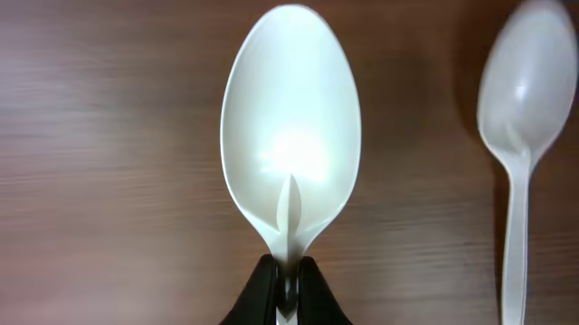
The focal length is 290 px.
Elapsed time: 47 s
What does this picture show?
It shows a dark gripper holding a white spoon above a brown surface, with a second white spoon off to the right.
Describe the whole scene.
A white spoon is held upright in the middle of the view, with the dark tips of a gripper at its handle. Another white spoon lies to the right on a brown surface. The background is blurry, with some pale patches of light on the left.
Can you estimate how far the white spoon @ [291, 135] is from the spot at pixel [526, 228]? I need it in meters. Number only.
0.130
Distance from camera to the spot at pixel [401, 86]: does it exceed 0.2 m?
No.
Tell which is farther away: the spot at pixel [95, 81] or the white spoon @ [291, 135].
spot at pixel [95, 81]
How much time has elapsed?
47 seconds.
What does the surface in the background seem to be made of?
Brown wood, by the look of it.
